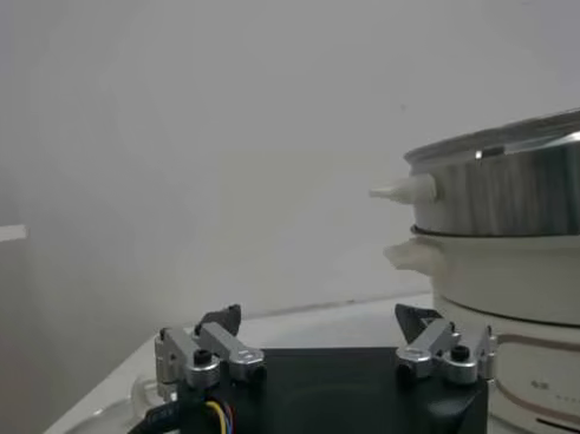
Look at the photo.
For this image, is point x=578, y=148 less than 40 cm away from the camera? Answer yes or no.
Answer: yes
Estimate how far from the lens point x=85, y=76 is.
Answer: around 66.7 cm
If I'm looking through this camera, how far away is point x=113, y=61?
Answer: around 66.2 cm
